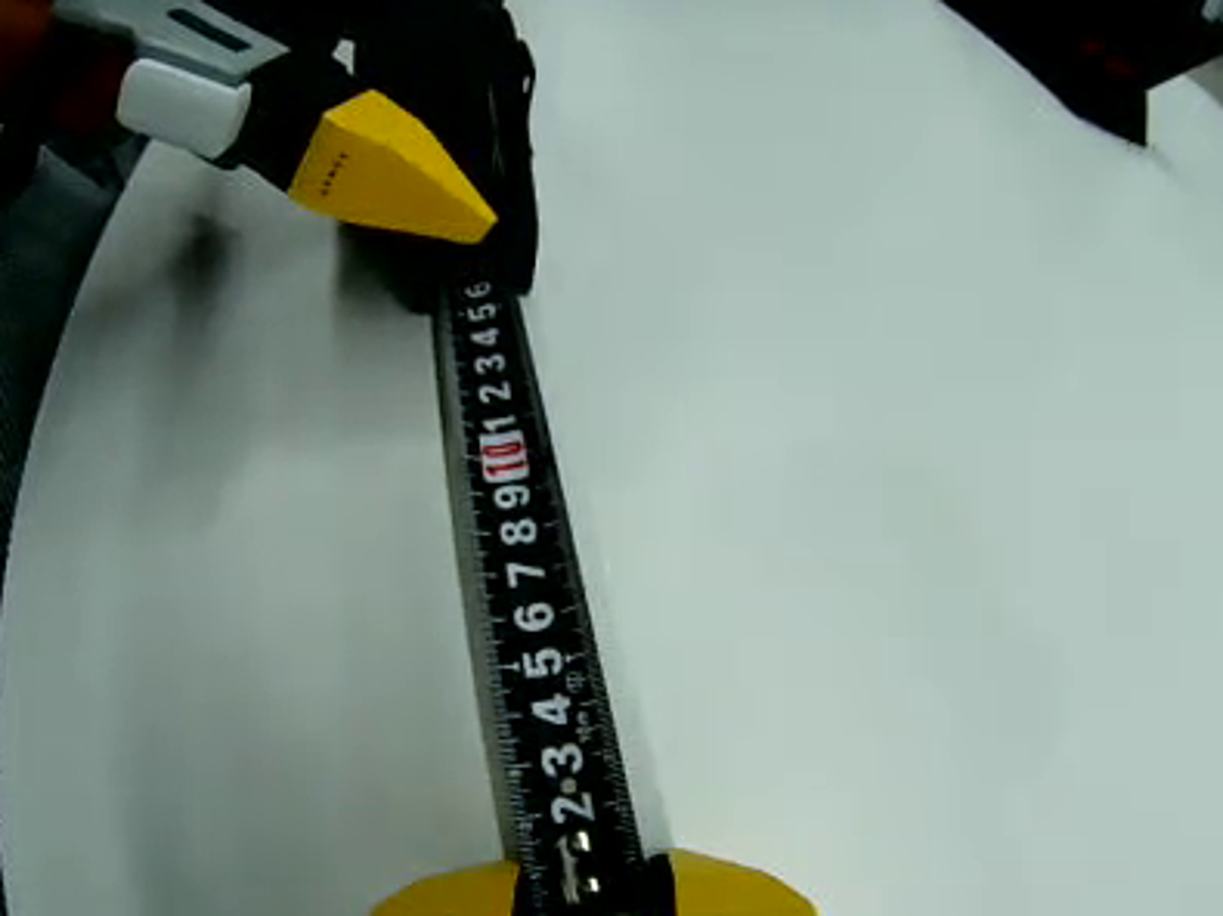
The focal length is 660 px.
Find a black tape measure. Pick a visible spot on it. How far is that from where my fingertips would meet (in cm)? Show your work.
Where the fingertips would meet: pixel (611, 830), depth ≈ 12.5 cm
Black tape measure: pixel (555, 744), depth ≈ 11.4 cm
Ahead = object depth - fingertip depth = 11.4 - 12.5 = -1.1 cm
Right of the fingertips ≈ -1.1 cm
Down from the fingertips ≈ -2.3 cm
Total distance = sqrt(ahead^2 + right^2 + down^2) = sqrt((-1.1)^2 + (-1.1)^2 + (-2.3)^2) = 2.8 cm
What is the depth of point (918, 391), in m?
0.163
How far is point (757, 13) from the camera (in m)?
0.296
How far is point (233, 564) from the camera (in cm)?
14.8
